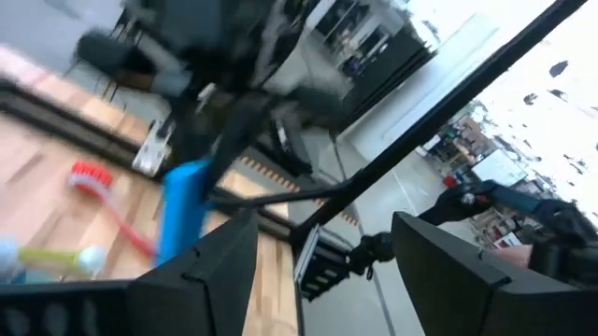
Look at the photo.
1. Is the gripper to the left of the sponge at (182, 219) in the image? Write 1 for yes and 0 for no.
0
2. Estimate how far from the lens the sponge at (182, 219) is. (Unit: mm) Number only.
198
